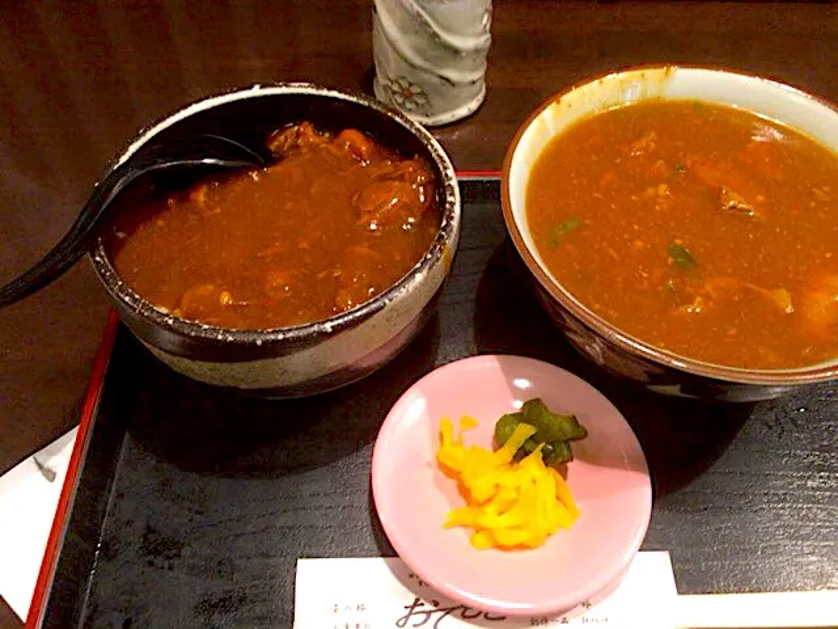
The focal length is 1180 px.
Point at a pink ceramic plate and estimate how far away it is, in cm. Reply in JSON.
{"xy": [435, 494], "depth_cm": 47.3}
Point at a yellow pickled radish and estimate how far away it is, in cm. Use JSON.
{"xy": [504, 490], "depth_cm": 45.7}
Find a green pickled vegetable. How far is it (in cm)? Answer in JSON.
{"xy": [545, 433], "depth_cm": 46.7}
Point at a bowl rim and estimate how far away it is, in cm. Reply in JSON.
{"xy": [309, 328], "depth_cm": 43.9}
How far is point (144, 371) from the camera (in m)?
0.51
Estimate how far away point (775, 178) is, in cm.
52.3
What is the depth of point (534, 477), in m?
0.46
